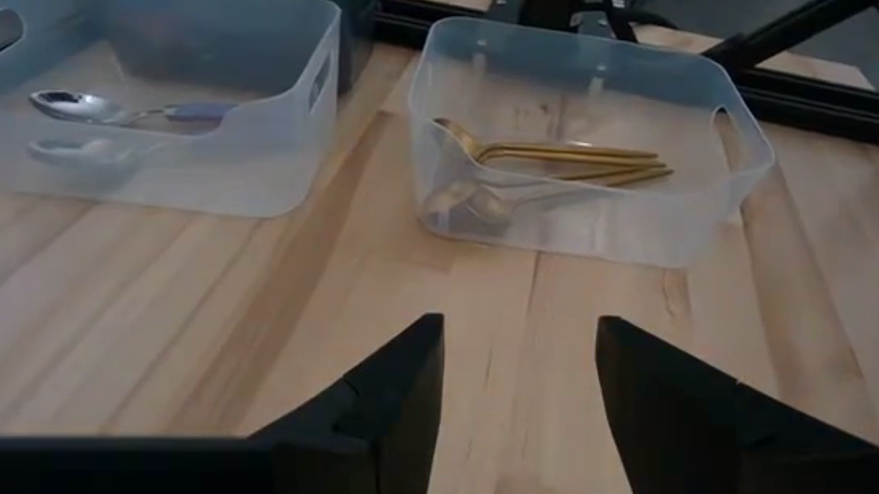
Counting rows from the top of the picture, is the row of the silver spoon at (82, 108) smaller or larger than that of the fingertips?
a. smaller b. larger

a.

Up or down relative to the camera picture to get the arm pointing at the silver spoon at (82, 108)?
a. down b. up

b.

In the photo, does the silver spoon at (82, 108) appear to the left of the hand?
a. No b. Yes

b.

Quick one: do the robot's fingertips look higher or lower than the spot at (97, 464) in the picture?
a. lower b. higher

b.

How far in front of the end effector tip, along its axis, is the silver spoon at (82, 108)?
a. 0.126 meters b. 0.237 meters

b.

